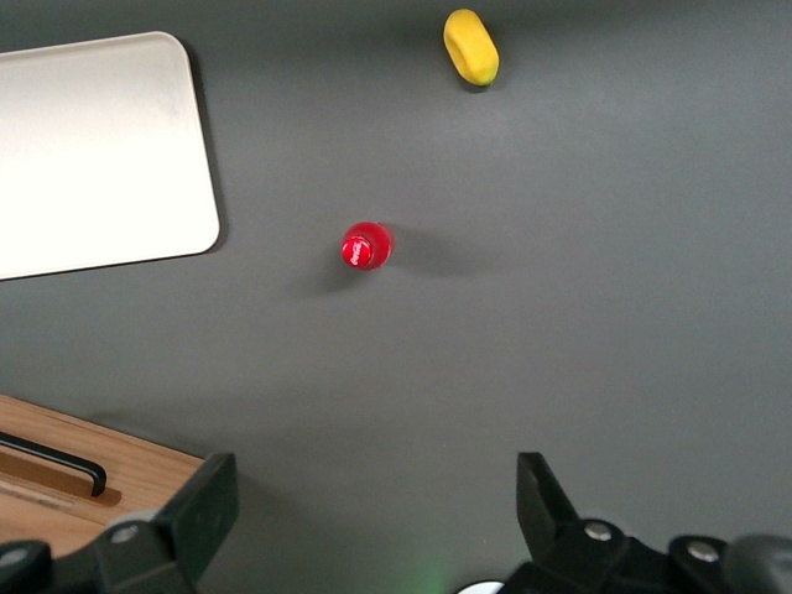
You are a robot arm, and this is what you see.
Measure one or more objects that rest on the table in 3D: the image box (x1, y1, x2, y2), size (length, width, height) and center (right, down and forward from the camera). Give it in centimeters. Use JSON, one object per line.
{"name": "red bottle", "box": [342, 222, 395, 271], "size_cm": [5.3, 5.0, 10.7], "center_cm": [-3.1, -6.0, 56.2]}
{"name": "yellow mango", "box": [443, 9, 499, 87], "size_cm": [8.2, 4.5, 6.0], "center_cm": [8.4, -28.1, 54.7]}

